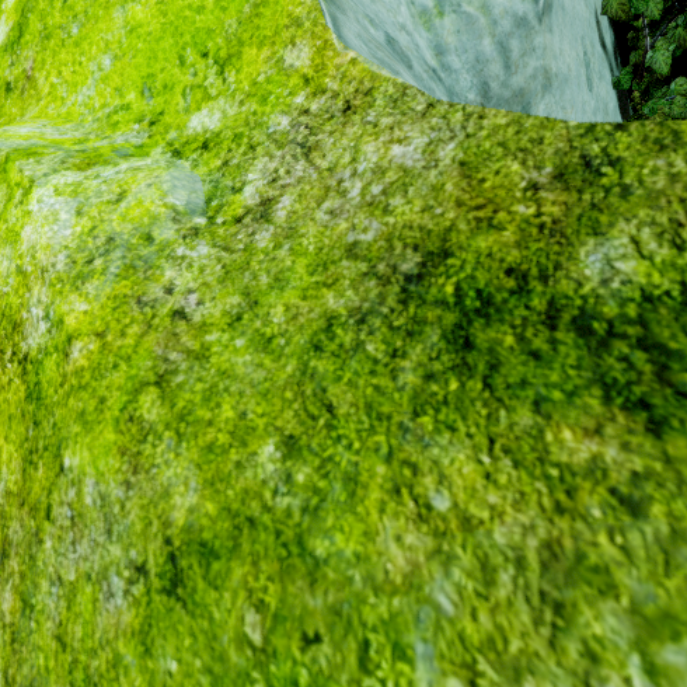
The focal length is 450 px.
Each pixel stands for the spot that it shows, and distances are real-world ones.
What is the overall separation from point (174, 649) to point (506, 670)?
40cm

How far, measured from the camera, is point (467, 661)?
45cm

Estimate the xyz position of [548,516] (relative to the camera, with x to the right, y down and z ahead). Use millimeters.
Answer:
(212, 176, 456)

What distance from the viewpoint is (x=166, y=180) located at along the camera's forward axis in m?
1.06

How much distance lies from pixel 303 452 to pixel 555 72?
221cm

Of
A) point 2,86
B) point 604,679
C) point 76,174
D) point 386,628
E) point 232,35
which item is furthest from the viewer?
point 2,86

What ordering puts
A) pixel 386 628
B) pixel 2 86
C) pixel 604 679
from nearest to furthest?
pixel 604 679
pixel 386 628
pixel 2 86

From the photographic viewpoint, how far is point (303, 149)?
957mm

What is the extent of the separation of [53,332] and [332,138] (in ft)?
2.23

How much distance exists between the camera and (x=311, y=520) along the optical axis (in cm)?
56

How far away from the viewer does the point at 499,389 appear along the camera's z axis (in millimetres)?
526

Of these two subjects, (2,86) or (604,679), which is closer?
(604,679)

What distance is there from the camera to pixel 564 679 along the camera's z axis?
0.42 meters

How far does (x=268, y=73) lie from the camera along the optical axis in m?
1.16

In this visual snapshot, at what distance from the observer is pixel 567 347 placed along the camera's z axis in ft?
1.68

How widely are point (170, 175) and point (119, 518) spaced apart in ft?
2.49

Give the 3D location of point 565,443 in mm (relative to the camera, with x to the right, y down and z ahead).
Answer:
(241, 107, 474)

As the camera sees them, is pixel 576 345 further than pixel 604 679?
Yes

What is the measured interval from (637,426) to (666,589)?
0.15 m

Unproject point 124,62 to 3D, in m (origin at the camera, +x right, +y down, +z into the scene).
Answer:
(-0.74, -0.97, 1.54)

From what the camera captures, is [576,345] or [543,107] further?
[543,107]

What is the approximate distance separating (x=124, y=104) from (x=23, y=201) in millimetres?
546

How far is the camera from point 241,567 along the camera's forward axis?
22.4 inches
